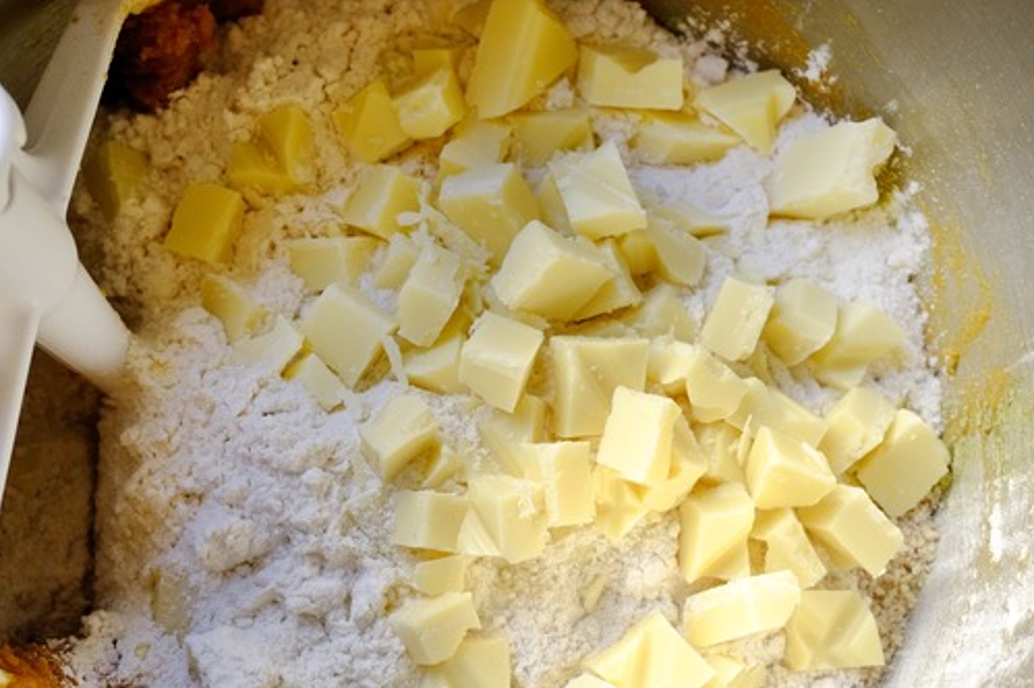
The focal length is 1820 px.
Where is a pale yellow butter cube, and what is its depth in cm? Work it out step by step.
Location: (550, 272)
Opposite edges: (498, 270), (610, 278)
Span in pixels = √((610 - 498)² + (278 - 270)²) = 112 px
Actual span ≈ 1.8 cm
Distance from the camera = focal length · actual span / span in pixels = 1820 · 1.8 / 112 = 29.2 cm
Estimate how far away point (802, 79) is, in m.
0.322
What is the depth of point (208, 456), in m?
0.293
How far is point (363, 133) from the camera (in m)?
0.313
